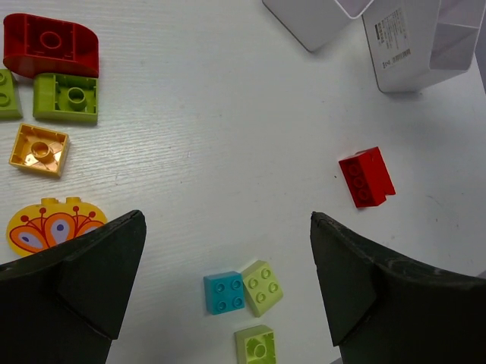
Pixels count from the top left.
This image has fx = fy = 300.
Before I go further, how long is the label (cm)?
~6.3 cm.
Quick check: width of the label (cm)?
~4.0 cm.
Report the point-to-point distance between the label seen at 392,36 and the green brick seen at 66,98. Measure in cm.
~39.5 cm.
